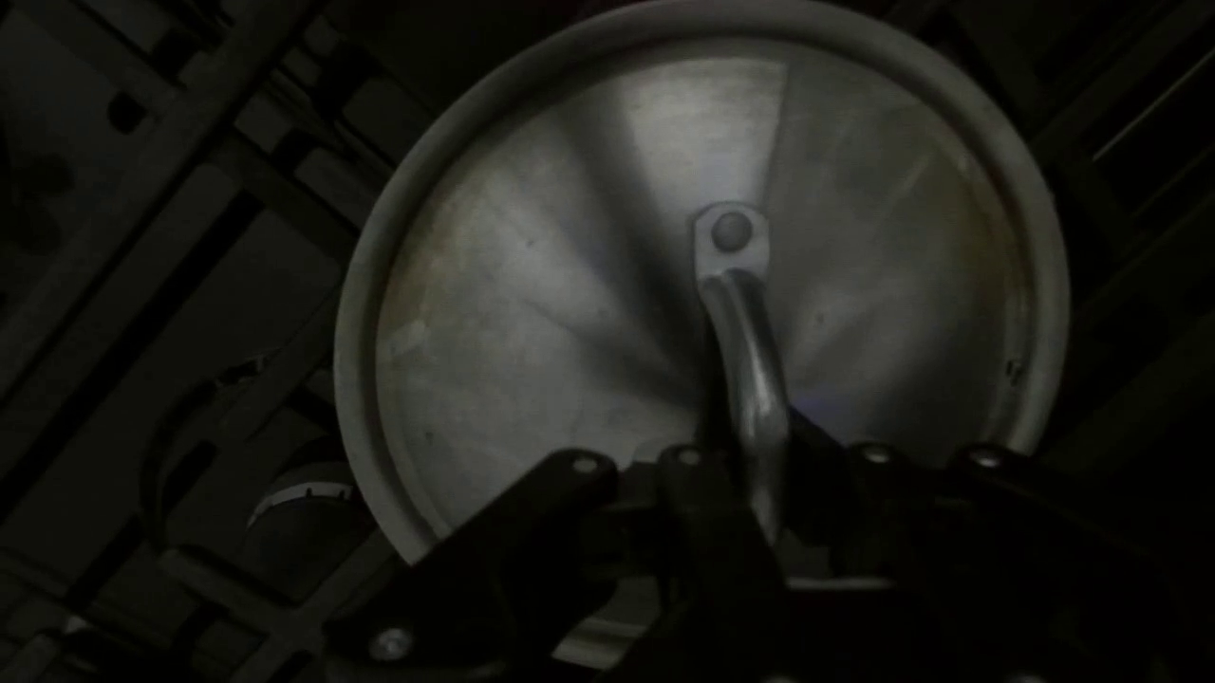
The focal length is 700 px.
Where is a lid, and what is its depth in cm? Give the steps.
Location: (778, 107)
Endpoints: (339, 316), (1045, 188)
Apparent size = √((1045 - 339)² + (316 - 188)²) = 718 px
Real size ≈ 17.3 cm
Distance = focal length · real size / apparent size = 700 · 17.3 / 718 = 16.9 cm
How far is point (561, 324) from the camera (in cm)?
17.8
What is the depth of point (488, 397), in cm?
18.6
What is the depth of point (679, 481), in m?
0.118
